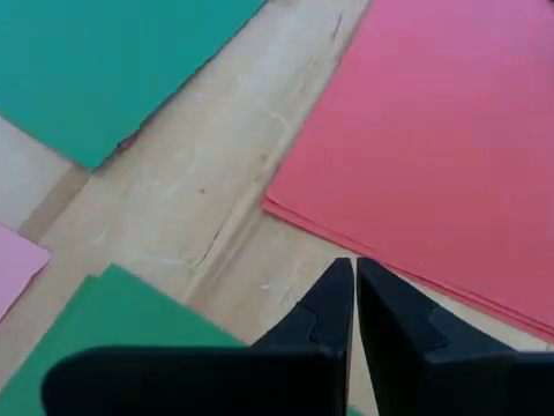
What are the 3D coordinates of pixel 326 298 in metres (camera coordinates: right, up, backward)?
(0.010, -0.019, -0.076)

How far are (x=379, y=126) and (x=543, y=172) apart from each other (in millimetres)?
101

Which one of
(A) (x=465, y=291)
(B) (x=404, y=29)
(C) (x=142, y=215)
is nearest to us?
(A) (x=465, y=291)

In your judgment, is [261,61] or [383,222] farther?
[261,61]

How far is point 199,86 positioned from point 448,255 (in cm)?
19.0

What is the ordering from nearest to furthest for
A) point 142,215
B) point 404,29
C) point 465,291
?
1. point 465,291
2. point 142,215
3. point 404,29

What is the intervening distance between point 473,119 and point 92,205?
9.39 inches

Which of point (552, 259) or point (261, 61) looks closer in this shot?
point (552, 259)

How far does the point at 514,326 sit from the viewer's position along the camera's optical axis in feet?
0.59

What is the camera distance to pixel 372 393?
173mm

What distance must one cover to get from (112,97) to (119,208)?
0.269ft

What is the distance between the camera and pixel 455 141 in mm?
222

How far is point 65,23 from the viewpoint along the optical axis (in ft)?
0.94

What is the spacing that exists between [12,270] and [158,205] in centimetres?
8.4

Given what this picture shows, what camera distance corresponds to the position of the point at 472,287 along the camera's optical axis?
7.40 inches

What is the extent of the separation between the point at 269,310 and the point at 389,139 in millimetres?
125

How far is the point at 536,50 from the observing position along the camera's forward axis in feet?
0.80

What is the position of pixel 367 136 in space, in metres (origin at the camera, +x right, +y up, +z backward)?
(0.057, 0.044, -0.228)

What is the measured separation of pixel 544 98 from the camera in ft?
0.75

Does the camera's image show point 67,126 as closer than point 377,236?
No

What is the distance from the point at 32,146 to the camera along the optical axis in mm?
247

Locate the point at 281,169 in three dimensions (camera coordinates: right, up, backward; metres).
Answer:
(0.003, 0.023, -0.225)

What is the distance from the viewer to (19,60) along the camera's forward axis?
0.28m
